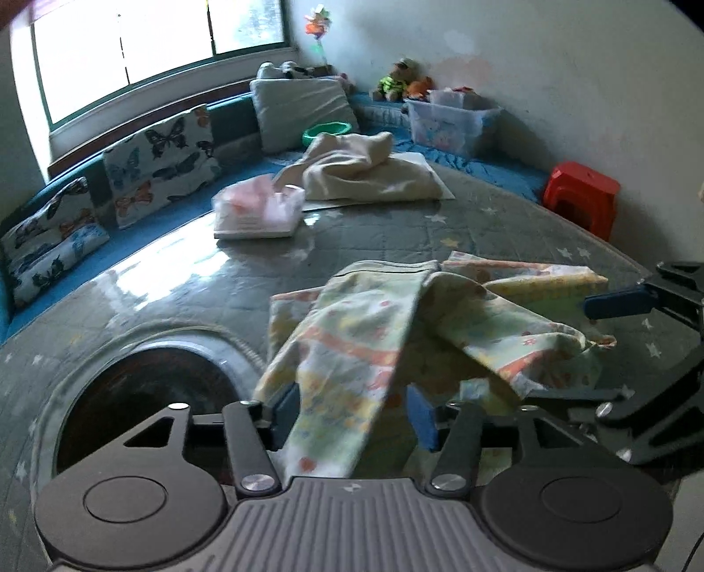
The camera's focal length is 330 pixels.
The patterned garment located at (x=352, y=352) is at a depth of 22.4 centimetres.
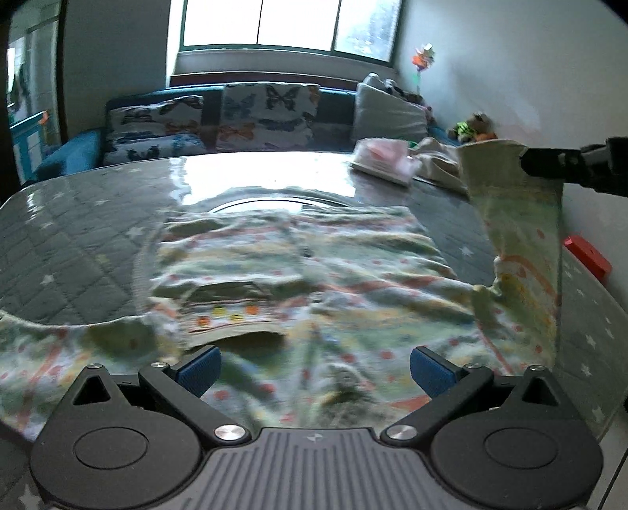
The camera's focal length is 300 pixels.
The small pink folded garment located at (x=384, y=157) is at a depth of 53.5 centimetres.
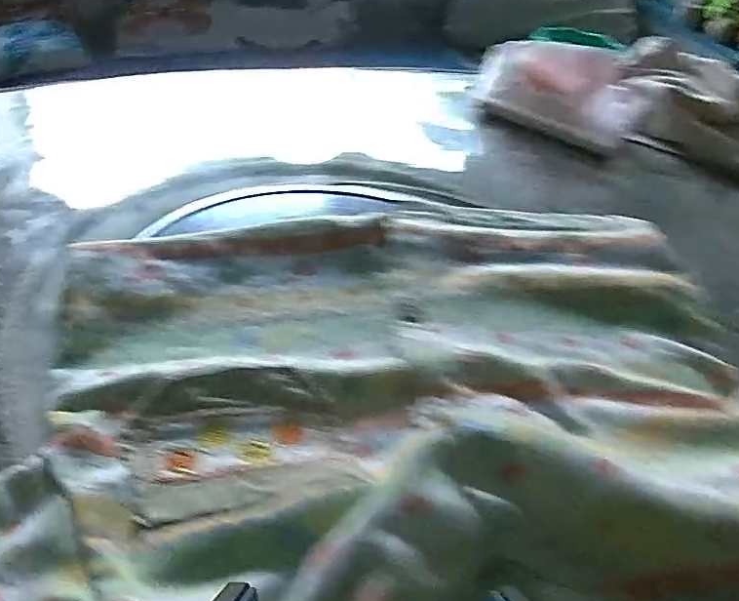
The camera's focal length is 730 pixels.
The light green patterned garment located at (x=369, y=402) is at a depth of 29.3 centimetres.
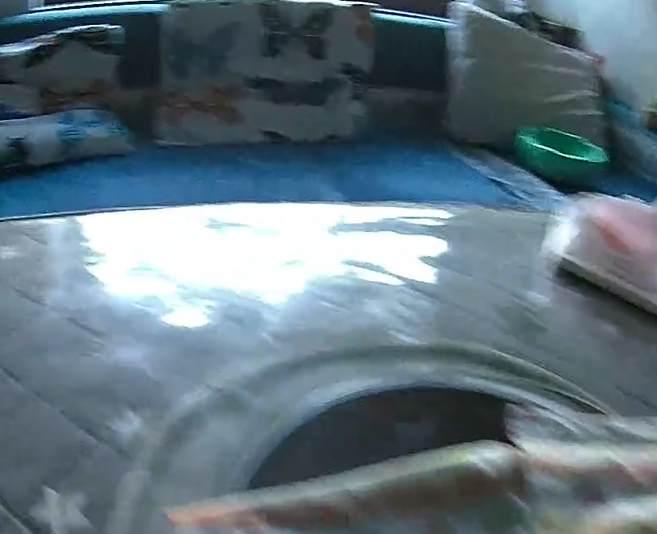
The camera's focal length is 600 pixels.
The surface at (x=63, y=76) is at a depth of 146.4 centimetres.
